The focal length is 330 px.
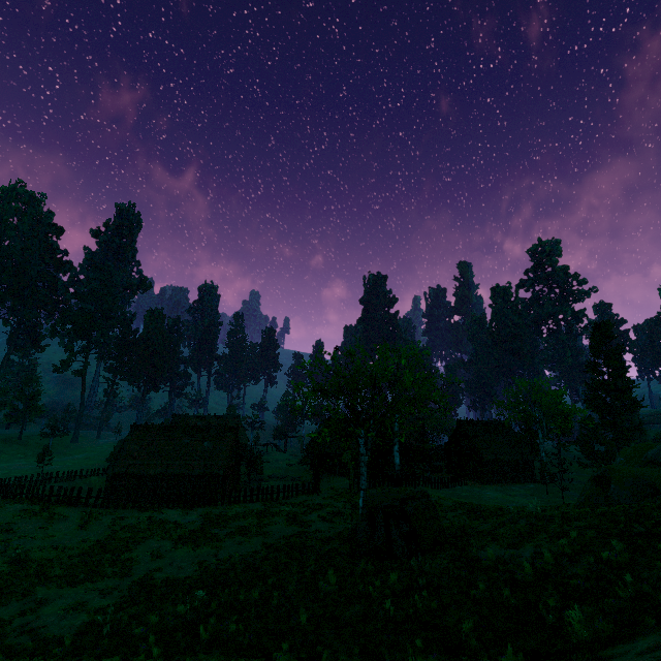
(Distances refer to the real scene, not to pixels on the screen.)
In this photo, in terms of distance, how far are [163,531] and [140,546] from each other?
197 cm

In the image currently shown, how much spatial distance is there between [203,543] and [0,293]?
82740 mm

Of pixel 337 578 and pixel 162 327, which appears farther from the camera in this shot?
pixel 162 327

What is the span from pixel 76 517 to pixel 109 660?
18751 mm

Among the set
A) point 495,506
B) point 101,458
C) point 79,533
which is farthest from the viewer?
point 101,458

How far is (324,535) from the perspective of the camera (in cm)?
1875

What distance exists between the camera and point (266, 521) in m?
22.7

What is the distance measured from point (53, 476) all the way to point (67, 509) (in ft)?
80.8

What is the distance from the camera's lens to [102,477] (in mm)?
41281

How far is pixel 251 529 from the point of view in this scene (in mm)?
21062

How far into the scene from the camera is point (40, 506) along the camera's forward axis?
22594mm

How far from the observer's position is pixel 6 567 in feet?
53.4

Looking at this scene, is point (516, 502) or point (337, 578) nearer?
point (337, 578)

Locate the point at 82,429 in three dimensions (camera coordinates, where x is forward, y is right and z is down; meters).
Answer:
(75.38, -56.65, 22.49)

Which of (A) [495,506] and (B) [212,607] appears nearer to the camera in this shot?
(B) [212,607]

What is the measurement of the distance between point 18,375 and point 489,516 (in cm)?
9621

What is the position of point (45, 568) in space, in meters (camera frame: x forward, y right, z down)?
(16.52, -14.22, 11.90)

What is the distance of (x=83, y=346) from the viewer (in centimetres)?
7181

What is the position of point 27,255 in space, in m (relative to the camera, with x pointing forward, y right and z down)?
(74.00, -67.87, -16.77)

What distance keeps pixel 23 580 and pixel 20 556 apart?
79.5 inches

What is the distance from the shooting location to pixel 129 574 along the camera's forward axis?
626 inches

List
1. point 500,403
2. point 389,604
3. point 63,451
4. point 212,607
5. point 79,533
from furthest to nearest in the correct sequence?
point 63,451 > point 500,403 > point 79,533 > point 212,607 > point 389,604

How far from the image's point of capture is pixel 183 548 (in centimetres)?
1866
